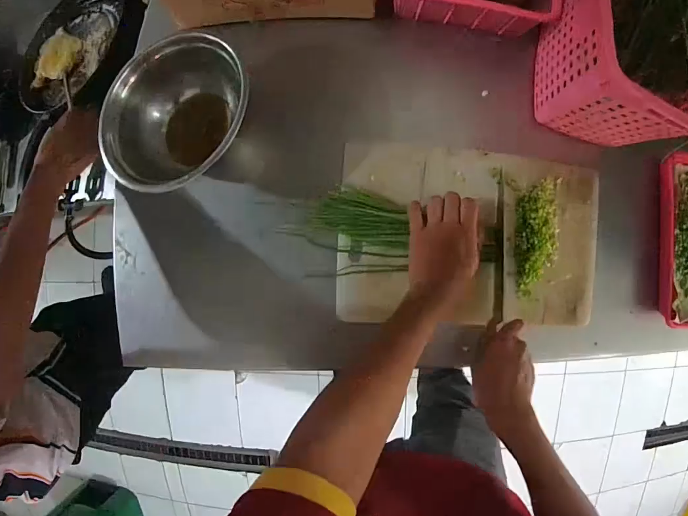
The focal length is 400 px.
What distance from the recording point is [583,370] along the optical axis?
4.212 feet

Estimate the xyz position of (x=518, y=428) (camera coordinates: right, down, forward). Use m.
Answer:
(0.186, 0.187, 0.383)

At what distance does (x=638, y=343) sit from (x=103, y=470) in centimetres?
189.4

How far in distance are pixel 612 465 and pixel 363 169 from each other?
1.741 metres

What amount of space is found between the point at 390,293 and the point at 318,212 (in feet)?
0.448

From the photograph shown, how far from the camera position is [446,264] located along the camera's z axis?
1.470 feet

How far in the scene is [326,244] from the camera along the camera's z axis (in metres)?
0.510

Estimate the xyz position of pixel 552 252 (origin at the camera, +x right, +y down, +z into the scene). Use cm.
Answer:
(27.5, -1.2, 48.6)

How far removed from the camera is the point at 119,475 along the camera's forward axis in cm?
133.4

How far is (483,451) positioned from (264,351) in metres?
0.365

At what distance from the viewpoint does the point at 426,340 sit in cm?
42.4

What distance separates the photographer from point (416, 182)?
1.617ft

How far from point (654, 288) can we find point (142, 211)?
77.2 centimetres

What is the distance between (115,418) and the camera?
1350 mm

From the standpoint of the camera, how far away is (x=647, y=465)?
4.287ft

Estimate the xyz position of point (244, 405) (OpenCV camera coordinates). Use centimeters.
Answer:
(-37.3, 50.9, 134.9)

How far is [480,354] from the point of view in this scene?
447mm

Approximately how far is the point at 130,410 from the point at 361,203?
1378mm
